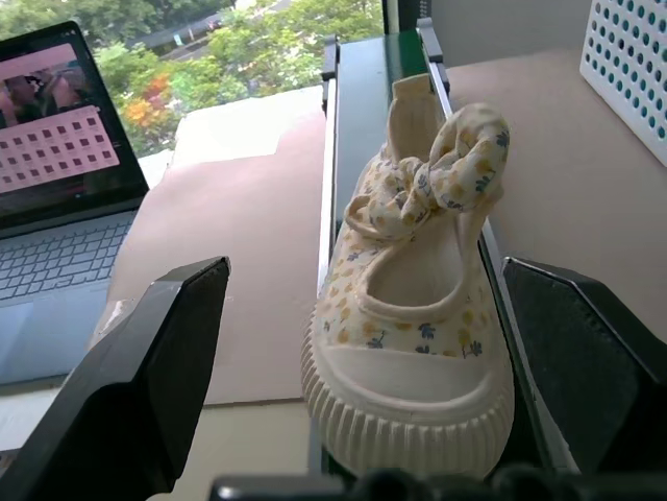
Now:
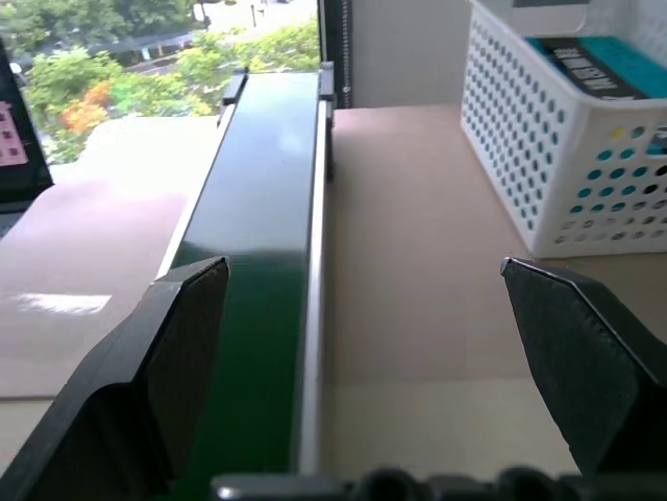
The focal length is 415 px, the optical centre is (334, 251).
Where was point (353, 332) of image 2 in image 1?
hidden
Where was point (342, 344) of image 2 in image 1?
hidden
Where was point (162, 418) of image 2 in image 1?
on the gripper
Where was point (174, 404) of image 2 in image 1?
on the gripper
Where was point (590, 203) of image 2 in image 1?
out of view
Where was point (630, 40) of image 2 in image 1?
out of view
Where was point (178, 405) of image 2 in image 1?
on the gripper
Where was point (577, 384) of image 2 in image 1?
on the gripper
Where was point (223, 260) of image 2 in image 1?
on the gripper
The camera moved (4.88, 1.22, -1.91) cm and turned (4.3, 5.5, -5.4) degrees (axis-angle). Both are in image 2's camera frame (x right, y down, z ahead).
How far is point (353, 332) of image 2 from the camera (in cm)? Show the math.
In image 1: hidden, so can't triangulate
Depth by eye ≈ 24.2 cm
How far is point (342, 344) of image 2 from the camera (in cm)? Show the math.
In image 1: hidden, so can't triangulate
Depth by eye ≈ 23.4 cm
